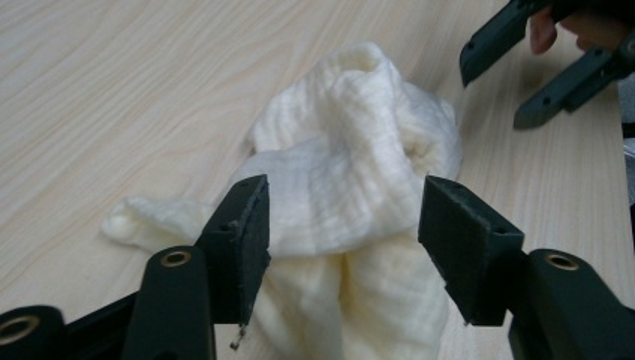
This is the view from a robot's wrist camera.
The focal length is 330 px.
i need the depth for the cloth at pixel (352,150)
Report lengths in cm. 12.0cm
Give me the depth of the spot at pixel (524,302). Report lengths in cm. 6.5cm
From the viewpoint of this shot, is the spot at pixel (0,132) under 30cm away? Yes
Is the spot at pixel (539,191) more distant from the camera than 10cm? Yes
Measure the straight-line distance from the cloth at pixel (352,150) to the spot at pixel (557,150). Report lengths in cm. 16.9cm
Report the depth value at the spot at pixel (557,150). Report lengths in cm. 20.9cm
